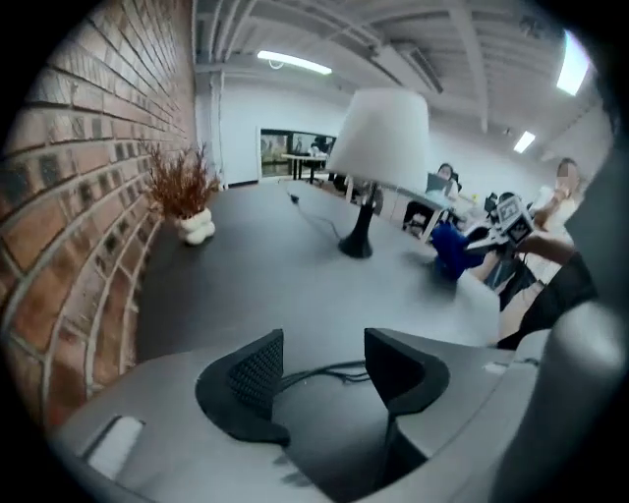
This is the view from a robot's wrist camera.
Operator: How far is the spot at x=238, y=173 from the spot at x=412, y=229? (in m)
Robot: Roughly 3.847 m.
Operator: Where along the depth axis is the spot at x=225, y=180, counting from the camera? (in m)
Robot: It's about 2.926 m away.
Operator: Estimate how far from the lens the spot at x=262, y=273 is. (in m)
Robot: 0.303 m.
